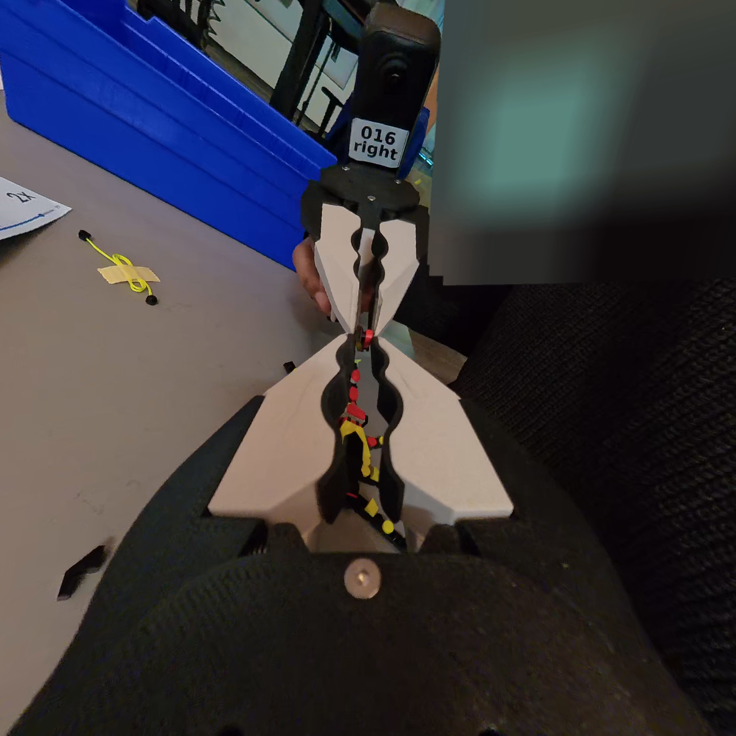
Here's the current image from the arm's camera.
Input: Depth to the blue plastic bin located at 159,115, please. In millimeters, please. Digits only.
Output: 259
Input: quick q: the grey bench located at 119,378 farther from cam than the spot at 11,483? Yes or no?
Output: yes
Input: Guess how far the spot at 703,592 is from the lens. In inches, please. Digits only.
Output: 4.4
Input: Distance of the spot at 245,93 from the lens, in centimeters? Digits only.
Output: 39.9
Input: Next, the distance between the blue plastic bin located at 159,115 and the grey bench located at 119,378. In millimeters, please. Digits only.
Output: 235
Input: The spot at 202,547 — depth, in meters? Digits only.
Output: 0.058
